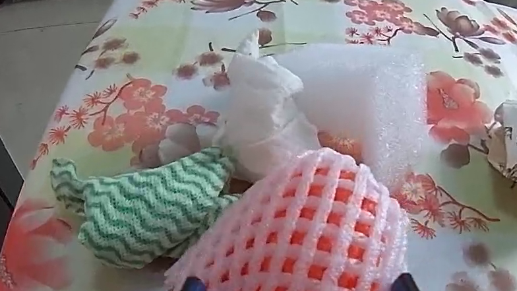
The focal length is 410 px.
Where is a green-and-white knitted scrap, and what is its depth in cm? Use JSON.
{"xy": [149, 214], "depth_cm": 14.9}
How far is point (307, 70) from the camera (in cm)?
18.2
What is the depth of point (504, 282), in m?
0.183
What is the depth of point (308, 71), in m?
0.182
